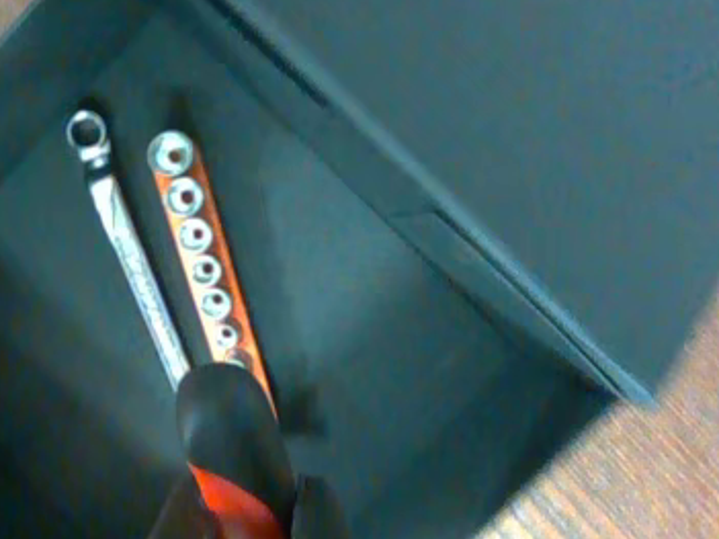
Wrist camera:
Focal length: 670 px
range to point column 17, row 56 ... 7.0 inches
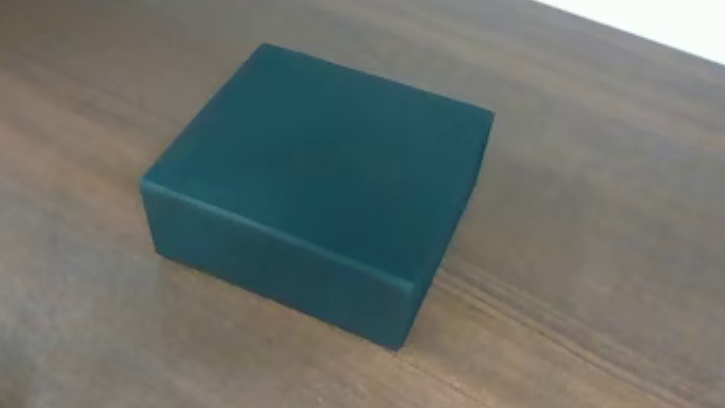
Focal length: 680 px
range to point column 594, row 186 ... 23.7 inches
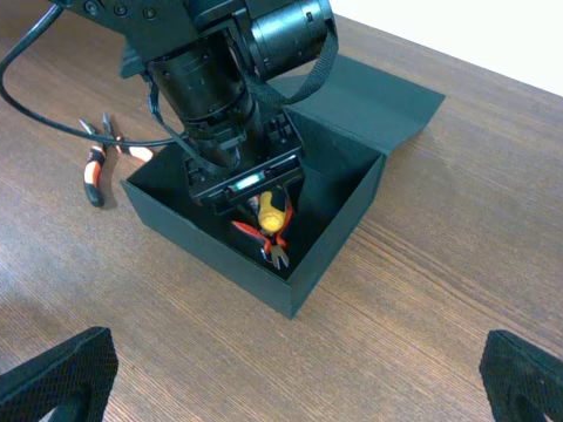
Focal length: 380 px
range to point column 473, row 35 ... 23.6 inches
